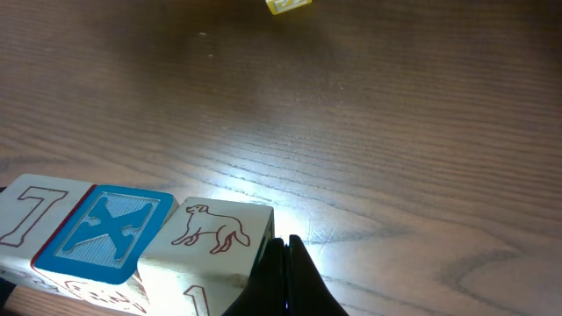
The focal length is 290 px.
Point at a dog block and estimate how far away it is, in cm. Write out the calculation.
Location: (202, 254)
Endpoints: (142, 255), (260, 257)
Apparent size = √((260 − 142)² + (257 − 255)²) = 118 px
Actual size ≈ 3.3 cm
Distance from the camera = focal length × actual size / apparent size = 290 × 3.3 / 118 = 8.1 cm
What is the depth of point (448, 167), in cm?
21.4
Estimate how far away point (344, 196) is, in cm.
23.0
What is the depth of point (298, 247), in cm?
8.5
